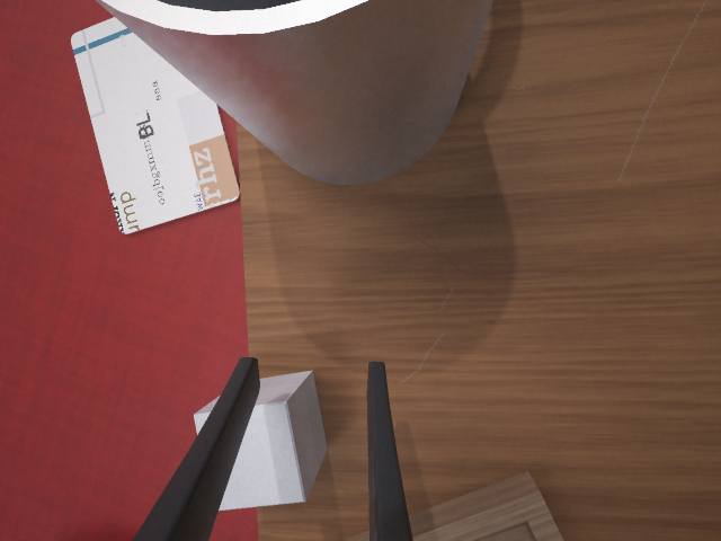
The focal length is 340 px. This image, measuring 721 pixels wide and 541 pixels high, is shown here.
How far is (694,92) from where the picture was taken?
11.4 centimetres

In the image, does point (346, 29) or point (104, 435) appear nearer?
point (346, 29)

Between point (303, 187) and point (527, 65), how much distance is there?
0.09 metres

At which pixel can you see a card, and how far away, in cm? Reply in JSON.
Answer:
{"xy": [151, 131], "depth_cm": 13.7}

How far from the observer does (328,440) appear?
132 mm

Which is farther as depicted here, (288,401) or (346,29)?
(288,401)

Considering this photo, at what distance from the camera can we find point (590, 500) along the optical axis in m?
0.12

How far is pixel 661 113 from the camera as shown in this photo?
11.5 cm

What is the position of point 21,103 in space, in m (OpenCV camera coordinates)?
(-0.145, -0.072, 0.146)

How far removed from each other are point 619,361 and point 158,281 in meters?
0.18

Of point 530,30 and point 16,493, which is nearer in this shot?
point 530,30

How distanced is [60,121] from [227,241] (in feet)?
0.30

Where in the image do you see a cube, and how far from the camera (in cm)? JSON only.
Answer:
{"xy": [276, 444], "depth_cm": 10.2}

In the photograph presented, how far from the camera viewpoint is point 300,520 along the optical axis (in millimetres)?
134

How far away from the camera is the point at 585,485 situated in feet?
0.40

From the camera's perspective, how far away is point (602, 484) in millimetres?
120

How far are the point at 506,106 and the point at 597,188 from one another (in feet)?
0.14

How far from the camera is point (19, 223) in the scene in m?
0.15

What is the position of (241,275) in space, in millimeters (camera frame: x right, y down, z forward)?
(-47, 2, 136)
